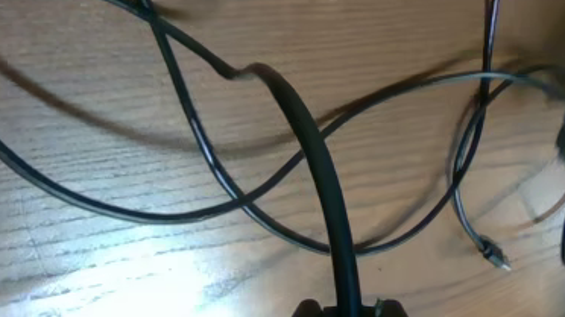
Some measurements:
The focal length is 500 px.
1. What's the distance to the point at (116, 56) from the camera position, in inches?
8.7 in
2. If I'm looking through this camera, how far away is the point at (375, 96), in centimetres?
27.9 cm
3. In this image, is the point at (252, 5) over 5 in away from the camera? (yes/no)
yes
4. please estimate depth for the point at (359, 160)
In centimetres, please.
28.7 cm
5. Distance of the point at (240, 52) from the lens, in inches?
9.5 in
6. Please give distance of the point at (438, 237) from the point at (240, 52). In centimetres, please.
18.9 cm
